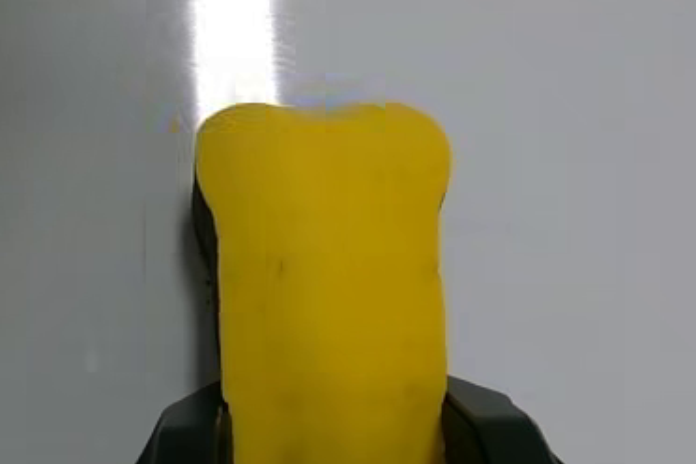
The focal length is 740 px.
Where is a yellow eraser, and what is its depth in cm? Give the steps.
Pixel: (322, 201)
Edge pixels: (221, 360), (446, 358)
Size in the image = sqrt((446 - 221)^2 + (360 - 358)^2) = 225 px
Real size ≈ 2.7 cm
Depth = focal length * real size / size in the image = 740 * 2.7 / 225 = 8.9 cm
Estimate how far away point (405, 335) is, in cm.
9.0
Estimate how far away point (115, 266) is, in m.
0.11
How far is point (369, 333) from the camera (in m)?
0.09
